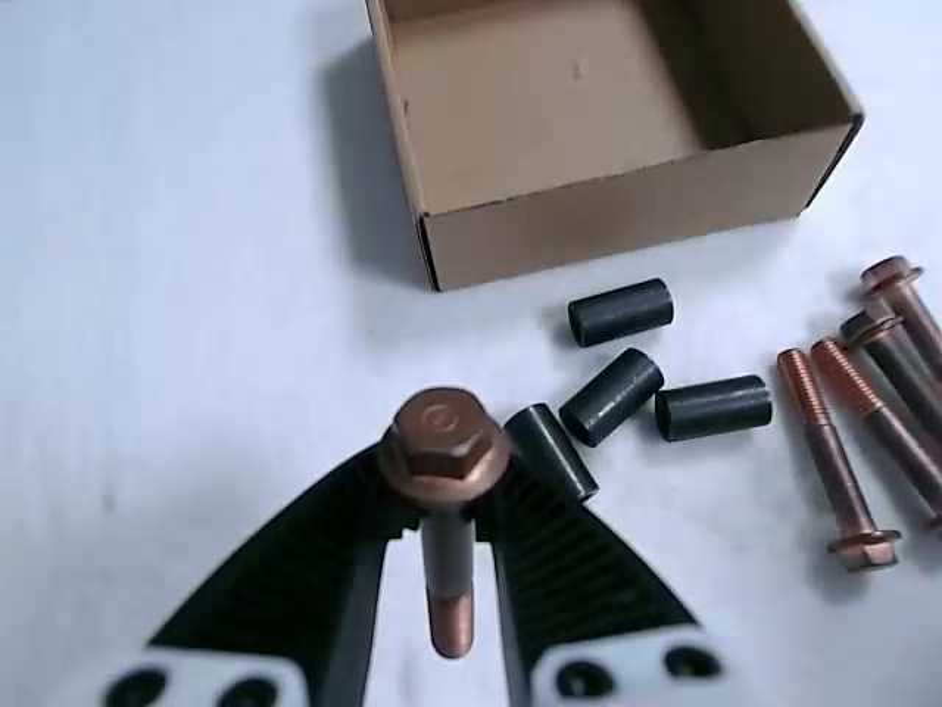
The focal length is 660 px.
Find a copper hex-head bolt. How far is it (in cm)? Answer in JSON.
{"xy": [445, 439], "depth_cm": 10.5}
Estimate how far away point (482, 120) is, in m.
0.297
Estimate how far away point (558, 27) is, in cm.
31.7
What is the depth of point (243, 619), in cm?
8.4
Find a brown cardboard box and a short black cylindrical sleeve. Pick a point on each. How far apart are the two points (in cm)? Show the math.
Brown cardboard box: pixel (620, 199), depth: about 23.1 cm
Short black cylindrical sleeve: pixel (551, 451), depth: about 21.6 cm
Offset in the image plane: about 8.9 cm
Depth offset = 23.1 - 21.6 = 1.5 cm
Distance = sqrt(offset in the image plane^2 + depth offset^2) = sqrt(8.9^2 + 1.5^2) = 9.0 cm
